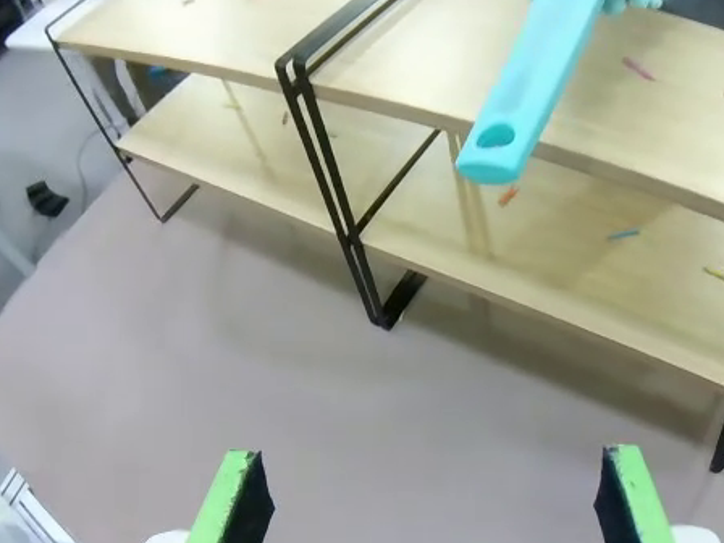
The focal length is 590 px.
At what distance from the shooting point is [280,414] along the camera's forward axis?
0.64m

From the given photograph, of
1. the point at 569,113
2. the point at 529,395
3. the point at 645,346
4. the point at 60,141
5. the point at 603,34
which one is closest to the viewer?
the point at 569,113

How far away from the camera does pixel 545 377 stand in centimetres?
59.3

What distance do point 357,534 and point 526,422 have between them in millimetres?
206

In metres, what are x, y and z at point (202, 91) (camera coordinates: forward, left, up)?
(0.773, 0.225, 0.251)

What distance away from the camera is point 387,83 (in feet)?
1.27

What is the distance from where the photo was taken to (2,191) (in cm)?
264.8

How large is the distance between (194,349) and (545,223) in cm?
45.1

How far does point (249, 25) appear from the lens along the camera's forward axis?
49.0 centimetres

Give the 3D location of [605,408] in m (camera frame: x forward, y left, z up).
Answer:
(0.556, -0.250, -0.140)

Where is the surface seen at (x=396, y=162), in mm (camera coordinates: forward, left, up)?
(606, -35, 114)

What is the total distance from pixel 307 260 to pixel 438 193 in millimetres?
249

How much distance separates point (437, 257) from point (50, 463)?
56.4cm

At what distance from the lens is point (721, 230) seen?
46.7 cm

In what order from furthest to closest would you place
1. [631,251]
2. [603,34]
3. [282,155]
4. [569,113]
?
[282,155]
[631,251]
[603,34]
[569,113]

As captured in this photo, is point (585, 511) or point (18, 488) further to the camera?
point (18, 488)

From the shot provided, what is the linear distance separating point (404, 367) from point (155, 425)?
0.31m

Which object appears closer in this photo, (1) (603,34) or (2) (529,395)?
(1) (603,34)

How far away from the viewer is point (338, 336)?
68.1 cm

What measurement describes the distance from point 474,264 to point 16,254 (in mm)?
2146

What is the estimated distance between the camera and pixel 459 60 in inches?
15.28

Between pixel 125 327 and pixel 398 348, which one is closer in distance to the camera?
pixel 398 348

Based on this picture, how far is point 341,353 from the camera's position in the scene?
2.187ft
